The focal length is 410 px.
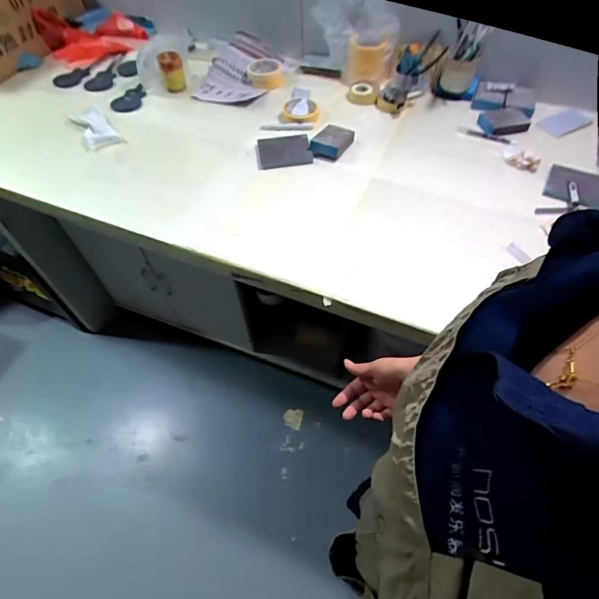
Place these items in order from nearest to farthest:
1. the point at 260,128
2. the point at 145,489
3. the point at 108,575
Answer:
the point at 260,128, the point at 108,575, the point at 145,489

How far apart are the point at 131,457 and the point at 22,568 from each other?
367mm

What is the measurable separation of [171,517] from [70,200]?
0.886 meters

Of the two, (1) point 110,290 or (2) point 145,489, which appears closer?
(2) point 145,489

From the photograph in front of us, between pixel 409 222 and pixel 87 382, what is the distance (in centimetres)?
123.9

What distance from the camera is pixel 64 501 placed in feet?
3.980

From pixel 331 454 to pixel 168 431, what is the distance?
531 mm

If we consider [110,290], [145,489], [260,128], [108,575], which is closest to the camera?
[260,128]

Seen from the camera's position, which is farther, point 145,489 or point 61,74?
point 145,489

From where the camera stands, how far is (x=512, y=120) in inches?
37.21

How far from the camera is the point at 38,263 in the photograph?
51.24 inches

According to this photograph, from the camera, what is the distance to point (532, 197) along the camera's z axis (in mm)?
817

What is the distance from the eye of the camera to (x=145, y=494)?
1.221 m

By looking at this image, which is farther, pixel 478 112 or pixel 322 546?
pixel 322 546

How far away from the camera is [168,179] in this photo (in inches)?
38.86

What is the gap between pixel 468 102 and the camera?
0.980m

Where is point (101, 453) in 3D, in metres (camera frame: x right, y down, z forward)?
(-0.629, 0.489, 1.314)

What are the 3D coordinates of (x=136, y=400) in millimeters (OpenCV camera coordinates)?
(-556, 344, 1412)

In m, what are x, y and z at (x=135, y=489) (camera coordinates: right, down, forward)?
(-0.491, 0.569, 1.237)

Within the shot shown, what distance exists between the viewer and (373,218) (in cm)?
84.0

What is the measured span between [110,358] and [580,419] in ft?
5.152

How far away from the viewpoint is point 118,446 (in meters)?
1.328

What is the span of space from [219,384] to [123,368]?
0.365 metres
